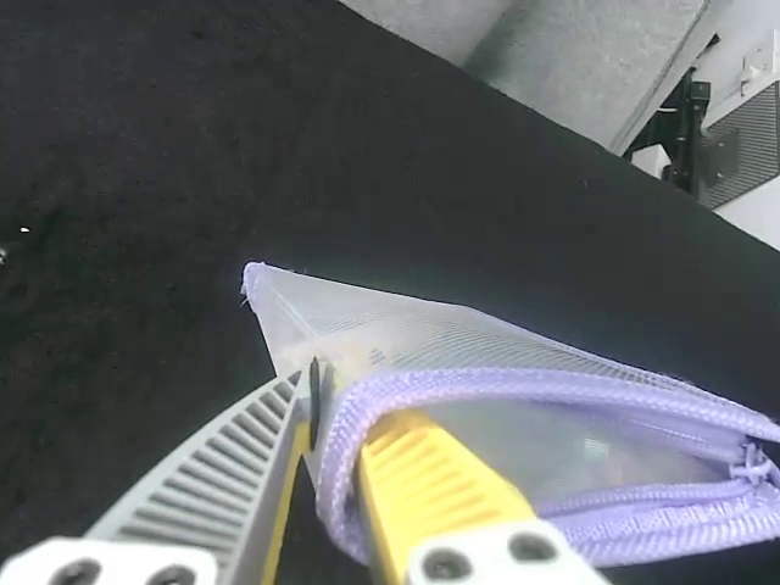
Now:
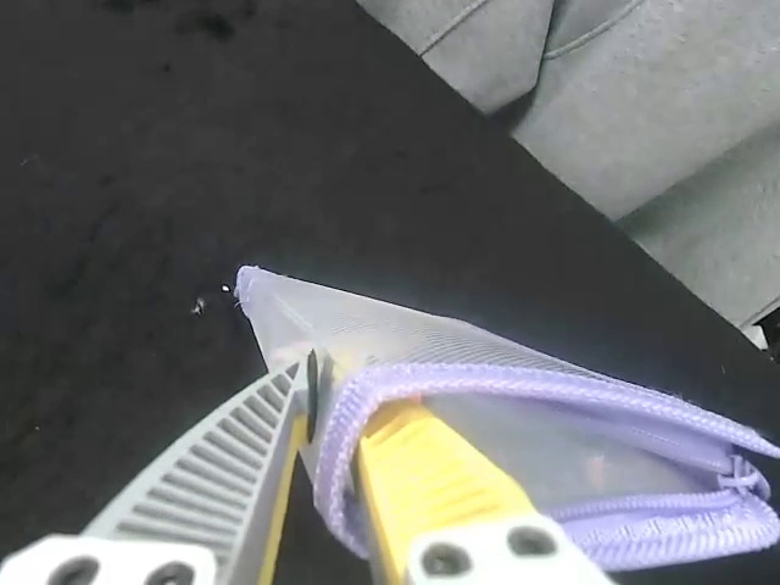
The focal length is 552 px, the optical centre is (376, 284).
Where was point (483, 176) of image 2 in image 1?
[296, 37]
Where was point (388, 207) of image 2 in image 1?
[195, 95]
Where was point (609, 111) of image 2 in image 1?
out of view
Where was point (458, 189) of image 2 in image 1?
[271, 57]
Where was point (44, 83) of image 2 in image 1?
out of view
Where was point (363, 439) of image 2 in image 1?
moved
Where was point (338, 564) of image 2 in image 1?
hidden
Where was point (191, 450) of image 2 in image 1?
on the gripper
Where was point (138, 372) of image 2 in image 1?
out of view
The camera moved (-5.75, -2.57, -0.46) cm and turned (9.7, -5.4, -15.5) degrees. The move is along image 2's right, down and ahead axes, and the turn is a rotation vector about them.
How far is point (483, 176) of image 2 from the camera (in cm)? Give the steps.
Match in image 1: (296, 37)
Lens distortion: small
Without the rotation = (296, 37) rotated by (-9.7, 5.4, 15.5) degrees = (404, 137)
Shift in x = 404 - 483 = -79 px
Pixels from centre = 404 - 376 = 28 px
Depth = (focal length · move right - pixels from centre · move ahead) / shift = (552 · (-5.75) - 28 · (-0.46)) / (-79) = (-3174 - (-12.88)) / (-79) = -3161.12 / (-79) = 40.0 cm
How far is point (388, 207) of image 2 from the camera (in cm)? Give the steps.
Match in image 1: (195, 95)
Lens distortion: small
Without the rotation = (195, 95) rotated by (-9.7, 5.4, 15.5) degrees = (298, 165)
Shift in x = 298 - 388 = -90 px
Pixels from centre = 298 - 376 = -78 px
Depth = (focal length · move right - pixels from centre · move ahead) / shift = (552 · (-5.75) - (-78) · (-0.46)) / (-90) = (-3174 - 35.88) / (-90) = -3209.88 / (-90) = 35.7 cm
